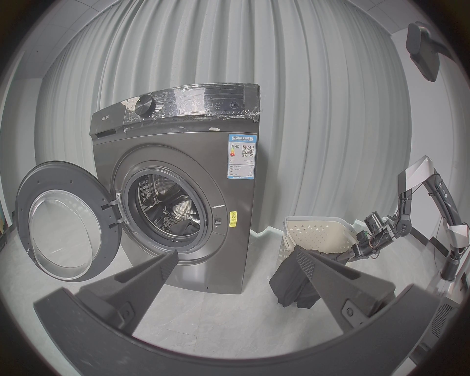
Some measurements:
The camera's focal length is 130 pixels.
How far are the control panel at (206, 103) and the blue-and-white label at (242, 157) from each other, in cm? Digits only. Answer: 15
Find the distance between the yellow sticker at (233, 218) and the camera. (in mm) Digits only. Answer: 361
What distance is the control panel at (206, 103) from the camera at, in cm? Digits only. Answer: 26
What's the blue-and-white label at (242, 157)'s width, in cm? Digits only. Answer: 7
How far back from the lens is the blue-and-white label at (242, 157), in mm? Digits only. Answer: 303
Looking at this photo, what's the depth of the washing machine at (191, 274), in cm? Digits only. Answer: 46
